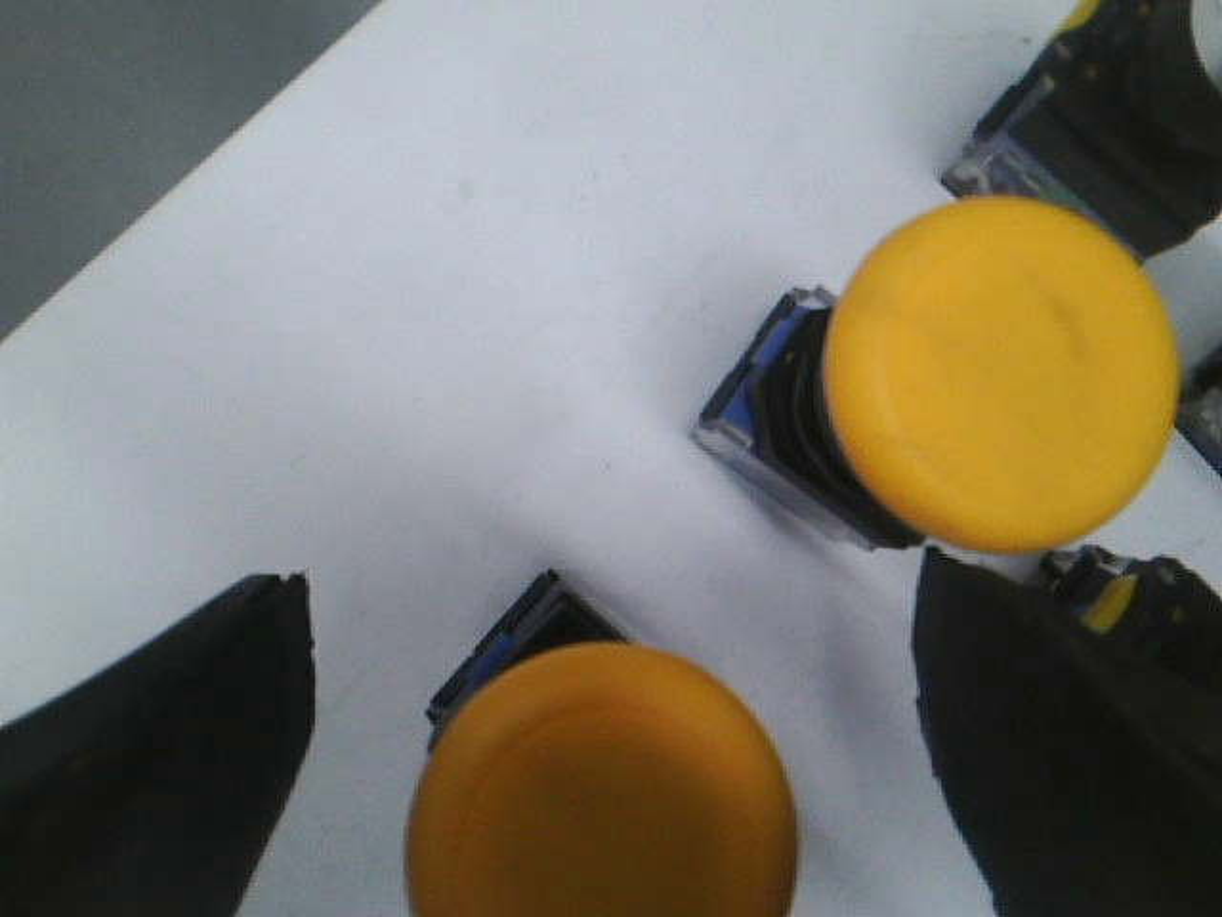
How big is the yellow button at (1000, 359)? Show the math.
Actual span ≈ 3.8 cm
Endpoints: (1000, 199), (1000, 551)
Span in pixels = 551 - 199 = 352 px
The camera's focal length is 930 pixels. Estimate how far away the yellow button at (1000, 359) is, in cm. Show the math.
Distance from the camera = focal length · actual span / span in pixels = 930 · 3.8 / 352 = 10.0 cm
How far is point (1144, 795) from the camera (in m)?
0.073
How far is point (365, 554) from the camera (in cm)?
16.2
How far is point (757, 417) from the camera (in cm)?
14.4
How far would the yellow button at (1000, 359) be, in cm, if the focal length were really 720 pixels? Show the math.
Distance from the camera = focal length · actual span / span in pixels = 720 · 3.8 / 352 = 7.8 cm
